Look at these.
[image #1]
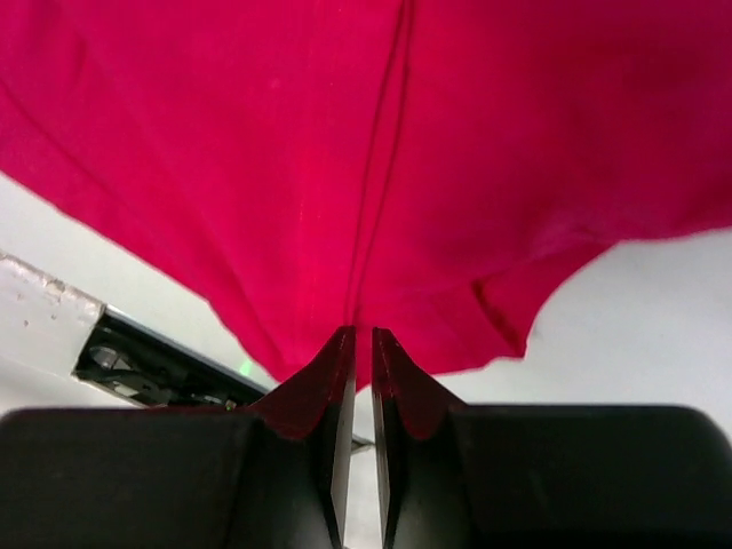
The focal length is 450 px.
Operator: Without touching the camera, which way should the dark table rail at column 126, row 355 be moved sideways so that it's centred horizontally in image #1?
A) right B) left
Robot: A
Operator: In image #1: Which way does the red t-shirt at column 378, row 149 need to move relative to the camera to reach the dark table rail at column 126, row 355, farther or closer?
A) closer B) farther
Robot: B
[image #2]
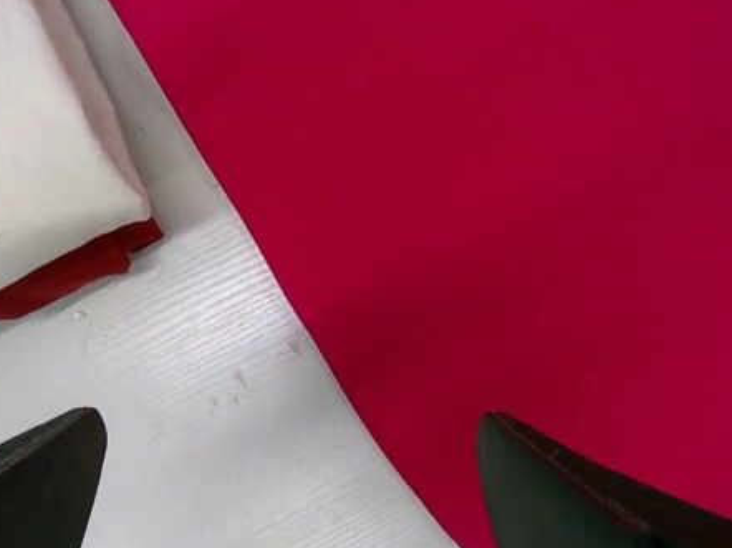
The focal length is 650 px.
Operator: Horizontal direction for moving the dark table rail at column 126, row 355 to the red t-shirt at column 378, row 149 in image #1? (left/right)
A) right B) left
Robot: A
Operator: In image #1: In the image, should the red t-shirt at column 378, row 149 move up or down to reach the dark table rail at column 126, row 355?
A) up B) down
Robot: B
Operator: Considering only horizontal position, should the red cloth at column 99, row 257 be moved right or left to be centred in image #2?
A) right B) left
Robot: A
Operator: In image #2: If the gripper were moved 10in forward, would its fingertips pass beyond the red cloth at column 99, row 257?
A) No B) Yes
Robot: B
